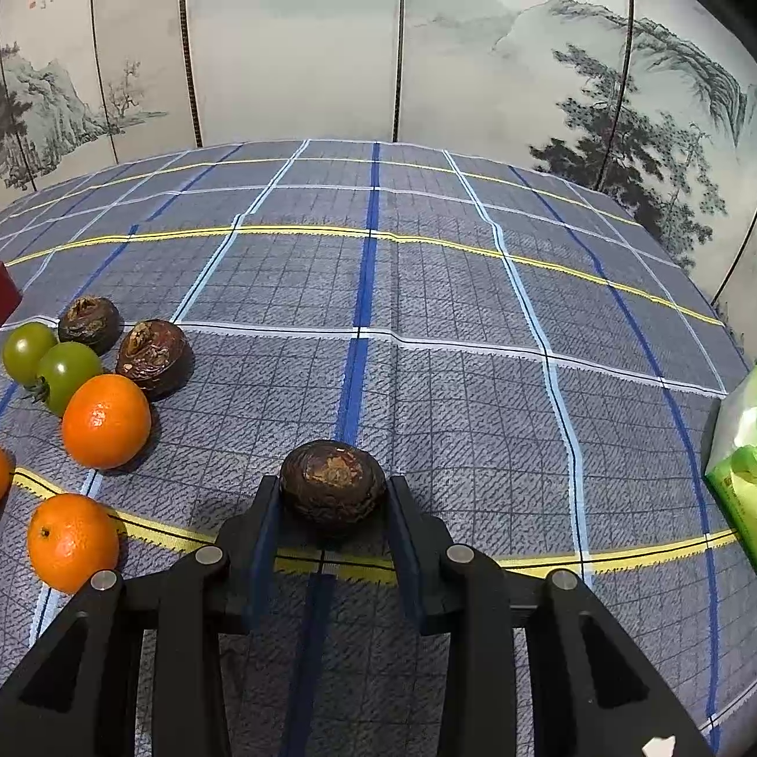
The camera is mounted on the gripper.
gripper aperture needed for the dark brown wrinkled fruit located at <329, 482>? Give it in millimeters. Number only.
33
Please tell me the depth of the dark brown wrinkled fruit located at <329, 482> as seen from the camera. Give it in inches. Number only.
4
